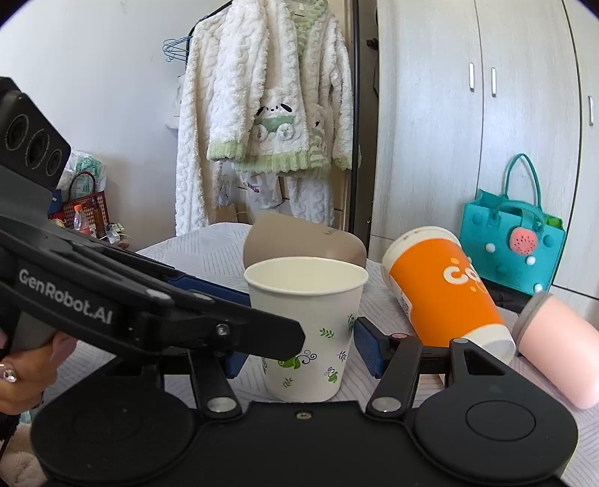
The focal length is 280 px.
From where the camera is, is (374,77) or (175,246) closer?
(175,246)

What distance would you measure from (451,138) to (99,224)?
131.8 centimetres

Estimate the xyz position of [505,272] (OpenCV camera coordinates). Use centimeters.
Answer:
(53.8, 2.9, 60.9)

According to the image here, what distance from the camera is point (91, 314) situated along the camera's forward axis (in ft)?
0.186

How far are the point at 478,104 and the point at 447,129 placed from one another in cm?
14.2

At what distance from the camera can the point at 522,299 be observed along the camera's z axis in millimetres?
580

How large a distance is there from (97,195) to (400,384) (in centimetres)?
134.3

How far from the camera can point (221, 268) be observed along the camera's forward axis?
1.112ft

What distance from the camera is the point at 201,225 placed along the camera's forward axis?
3.098ft

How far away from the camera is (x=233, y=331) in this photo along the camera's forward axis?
0.088 meters

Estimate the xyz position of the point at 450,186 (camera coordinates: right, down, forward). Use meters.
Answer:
(0.467, -0.244, 0.788)

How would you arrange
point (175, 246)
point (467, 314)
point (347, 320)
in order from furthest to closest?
point (175, 246) → point (467, 314) → point (347, 320)

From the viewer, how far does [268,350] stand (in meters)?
0.098

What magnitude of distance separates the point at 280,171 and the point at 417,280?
609mm

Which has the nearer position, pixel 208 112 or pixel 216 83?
pixel 216 83

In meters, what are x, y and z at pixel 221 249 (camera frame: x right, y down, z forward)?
(-0.120, -0.018, 0.387)

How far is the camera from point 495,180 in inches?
27.27

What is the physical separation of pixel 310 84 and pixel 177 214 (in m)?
0.628

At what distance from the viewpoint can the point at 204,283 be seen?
0.580ft

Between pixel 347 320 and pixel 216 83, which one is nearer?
pixel 347 320

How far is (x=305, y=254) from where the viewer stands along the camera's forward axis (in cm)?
24.2

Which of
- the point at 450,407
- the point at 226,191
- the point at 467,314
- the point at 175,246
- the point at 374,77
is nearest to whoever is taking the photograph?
the point at 450,407

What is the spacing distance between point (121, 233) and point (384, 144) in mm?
1085
